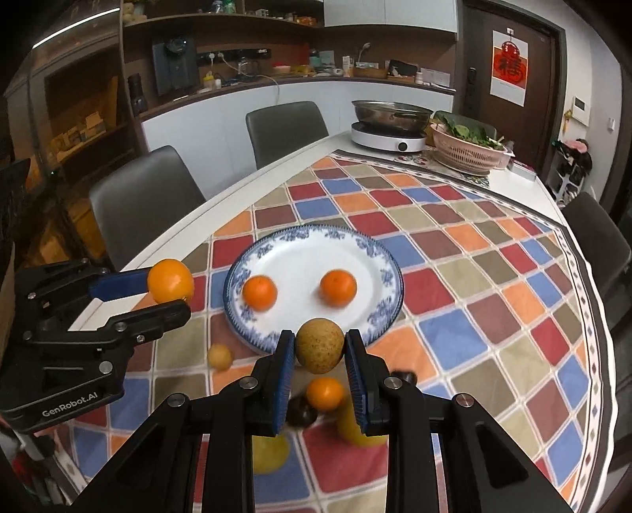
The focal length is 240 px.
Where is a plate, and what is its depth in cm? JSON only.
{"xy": [297, 255], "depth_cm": 33.5}
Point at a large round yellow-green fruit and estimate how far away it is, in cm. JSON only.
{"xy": [347, 426], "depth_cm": 15.3}
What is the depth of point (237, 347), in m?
0.243
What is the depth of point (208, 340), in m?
0.247
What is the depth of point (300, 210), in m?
0.426
